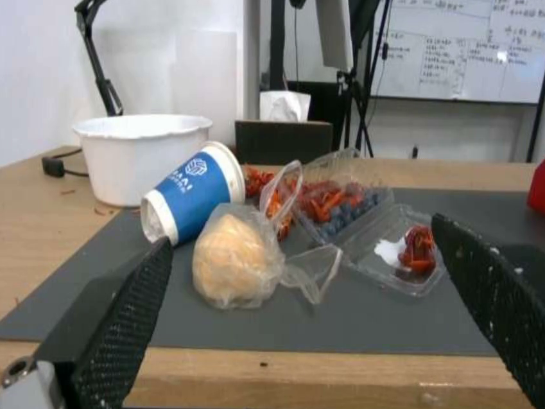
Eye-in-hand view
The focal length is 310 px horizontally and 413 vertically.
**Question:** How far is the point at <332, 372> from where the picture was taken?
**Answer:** around 23.7 centimeters

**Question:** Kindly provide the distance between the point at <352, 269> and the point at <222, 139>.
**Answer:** around 54.1 centimeters

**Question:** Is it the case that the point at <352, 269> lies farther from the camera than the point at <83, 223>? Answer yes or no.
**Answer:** no

